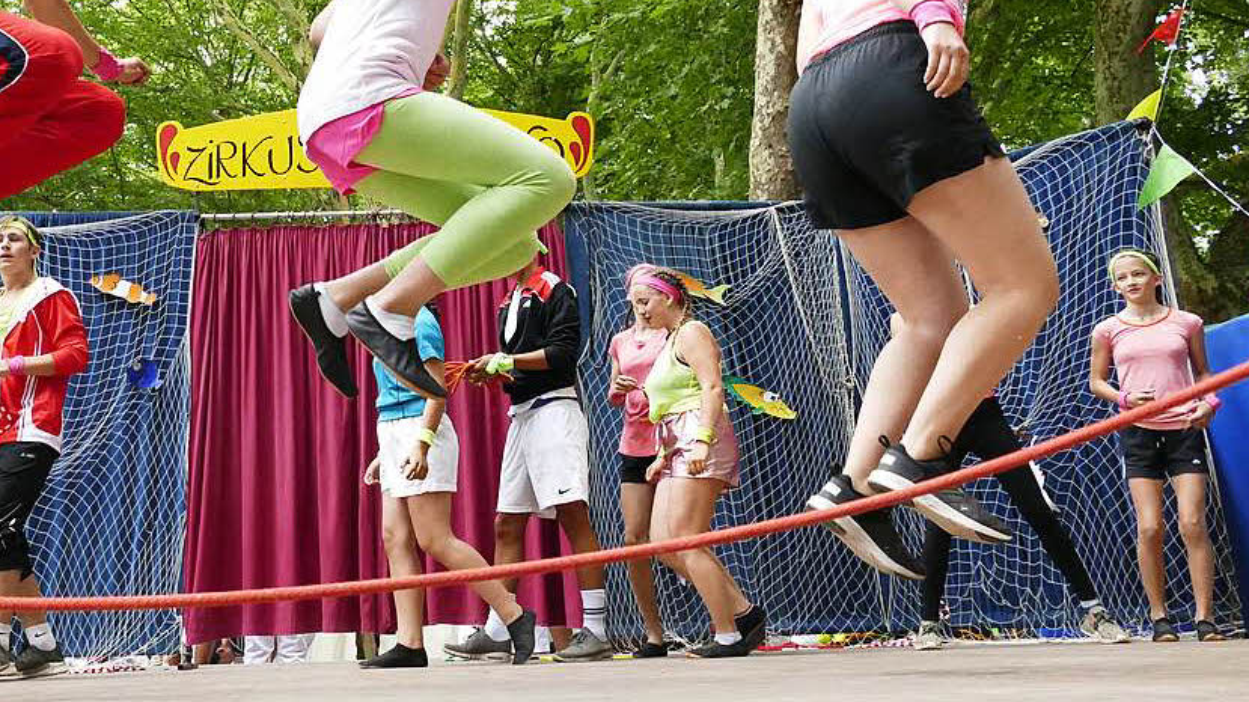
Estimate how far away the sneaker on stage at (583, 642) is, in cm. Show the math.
Endpoints: (555, 654), (613, 651)
Real span ~ 29.8 cm
Span in the image = sqrt((613 - 555)**2 + (654 - 651)**2) = 58 px
Focal length ~ 1360 px
Distance = focal length * real span / span in the image = 1360 * 29.8 / 58 = 698.8 cm
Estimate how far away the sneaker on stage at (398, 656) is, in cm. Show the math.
Endpoints: (360, 662), (428, 659)
Real span ~ 30.0 cm
Span in the image = sqrt((428 - 360)**2 + (662 - 659)**2) = 68 px
Distance = focal length * real span / span in the image = 1360 * 30.0 / 68 = 600.0 cm
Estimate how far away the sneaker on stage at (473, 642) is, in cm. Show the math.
Endpoints: (444, 646), (510, 644)
Real span ~ 34.4 cm
Span in the image = sqrt((510 - 444)**2 + (646 - 644)**2) = 66 px
Distance = focal length * real span / span in the image = 1360 * 34.4 / 66 = 708.8 cm
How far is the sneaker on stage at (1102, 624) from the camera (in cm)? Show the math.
Endpoints: (1089, 607), (1125, 643)
Real span ~ 27.8 cm
Span in the image = sqrt((1125 - 1089)**2 + (643 - 607)**2) = 51 px
Distance = focal length * real span / span in the image = 1360 * 27.8 / 51 = 741.3 cm
